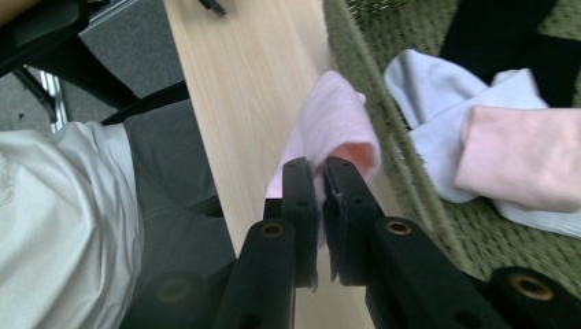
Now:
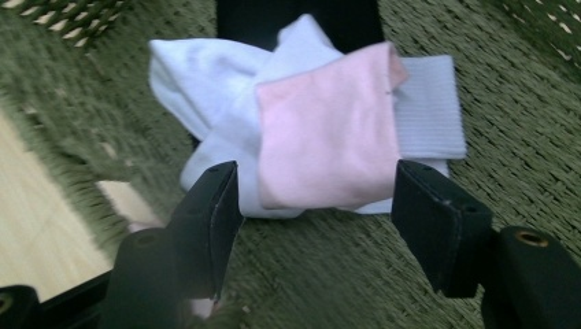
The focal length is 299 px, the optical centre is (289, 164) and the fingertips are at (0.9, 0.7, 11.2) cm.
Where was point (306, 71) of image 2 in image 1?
[516, 109]
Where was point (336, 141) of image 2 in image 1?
[535, 162]
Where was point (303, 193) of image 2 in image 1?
[496, 187]
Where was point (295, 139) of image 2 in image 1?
[496, 150]
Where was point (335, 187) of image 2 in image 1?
[525, 190]
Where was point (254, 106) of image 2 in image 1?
[462, 117]
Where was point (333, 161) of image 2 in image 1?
[531, 173]
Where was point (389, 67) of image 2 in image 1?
out of view
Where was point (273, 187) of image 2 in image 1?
[472, 175]
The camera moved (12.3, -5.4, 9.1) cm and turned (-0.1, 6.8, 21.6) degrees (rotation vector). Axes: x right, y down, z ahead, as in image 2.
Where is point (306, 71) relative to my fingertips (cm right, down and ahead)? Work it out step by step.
Same point in image 1: (516, 109)
Lens distortion: small
With the camera's turn undone = (516, 109) rotated by (0.1, -6.8, -21.6) degrees = (433, 45)
Parallax in x = 433 - 306 = 127 px
Pixels from centre = 433 - 289 = 144 px
Depth = (focal length * move right - pixels from centre * move ahead) / parallax = (299 * 12.3 - 144 * 9.1) / 127 = (3677.7 - 1310.4) / 127 = 2367.3 / 127 = 18.6 cm
Right of the camera = (x - centre x) * depth / focal length = (306 - 289) * 18.6 / 299 = 1.1 cm
Down from the camera = (y - centre y) * depth / focal length = (71 - 164) * 18.6 / 299 = -5.8 cm
From the fingertips = (right, down, depth) - fingertips = (1.1, -5.8, 18.6) - (0.9, 0.7, 11.2) = (0.2, -6.5, 7.4) cm
Between the fingers? no
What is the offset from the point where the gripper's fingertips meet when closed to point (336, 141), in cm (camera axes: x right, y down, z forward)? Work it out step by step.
Same point in image 1: (535, 162)
Lens distortion: small
With the camera's turn undone = (535, 162) rotated by (0.1, -6.8, -21.6) degrees = (465, 85)
Parallax in x = 465 - 336 = 129 px
Pixels from centre = 465 - 289 = 176 px
Depth = (focal length * move right - pixels from centre * move ahead) / parallax = (299 * 12.3 - 176 * 9.1) / 129 = (3677.7 - 1601.6) / 129 = 2076.1 / 129 = 16.1 cm
Right of the camera = (x - centre x) * depth / focal length = (336 - 289) * 16.1 / 299 = 2.5 cm
Down from the camera = (y - centre y) * depth / focal length = (141 - 164) * 16.1 / 299 = -1.2 cm
From the fingertips = (right, down, depth) - fingertips = (2.5, -1.2, 16.1) - (0.9, 0.7, 11.2) = (1.6, -1.9, 4.9) cm
Between the fingers? no
